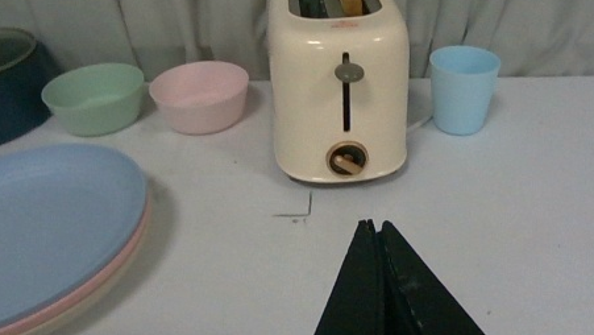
> If a vertical line is drawn on the image halfway between the cream toaster and the light blue cup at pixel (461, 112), is the cream toaster to its right or left?
Left.
> Is this statement false or true: the light blue cup is not to the right of the cream toaster?
False.
